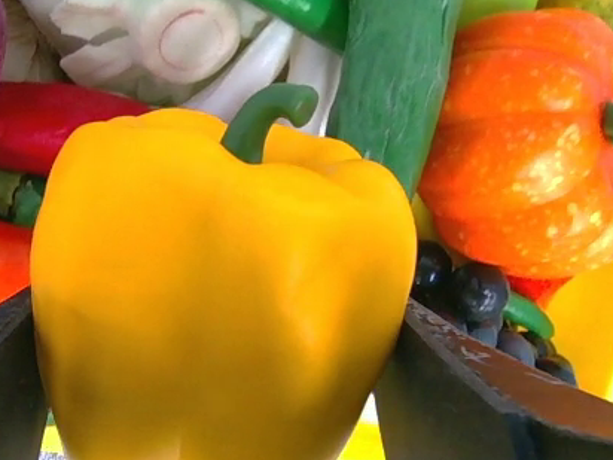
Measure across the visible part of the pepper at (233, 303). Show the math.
Physical size: about 6.7 cm
Opposite edges: (33, 248), (392, 347)
Size in pixels = sqrt((392 - 33)^2 + (347 - 248)^2) = 372 px
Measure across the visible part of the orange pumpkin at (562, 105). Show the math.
Physical size: about 7.6 cm
Opposite edges: (520, 274), (586, 12)
Size in pixels = sqrt((586 - 520)^2 + (274 - 12)^2) = 270 px
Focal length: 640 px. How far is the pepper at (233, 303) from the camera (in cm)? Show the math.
Depth = focal length * physical size / size in pixels = 640 * 6.7 / 372 = 11.5 cm
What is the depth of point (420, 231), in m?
0.206
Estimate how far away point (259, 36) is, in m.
0.198
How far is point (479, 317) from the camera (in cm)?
19.5
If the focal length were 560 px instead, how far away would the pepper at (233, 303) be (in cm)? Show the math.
Depth = focal length * physical size / size in pixels = 560 * 6.7 / 372 = 10.1 cm
